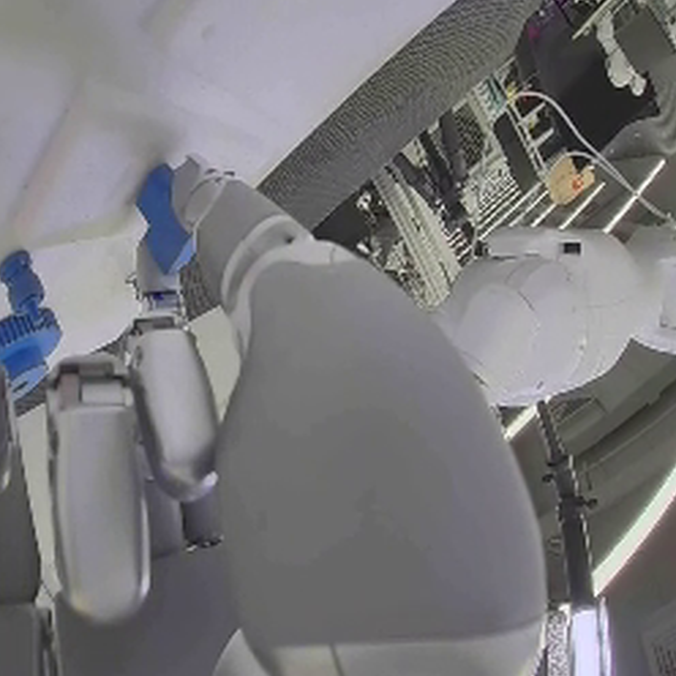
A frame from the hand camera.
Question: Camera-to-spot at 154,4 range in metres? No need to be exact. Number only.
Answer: 0.06

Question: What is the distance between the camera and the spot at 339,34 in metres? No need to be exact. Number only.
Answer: 0.13

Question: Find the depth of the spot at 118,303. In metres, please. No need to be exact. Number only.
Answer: 0.23

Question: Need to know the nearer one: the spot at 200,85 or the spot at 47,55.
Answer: spot at 47,55

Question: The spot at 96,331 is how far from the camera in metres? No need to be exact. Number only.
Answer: 0.24

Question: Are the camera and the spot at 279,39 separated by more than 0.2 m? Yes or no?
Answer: no

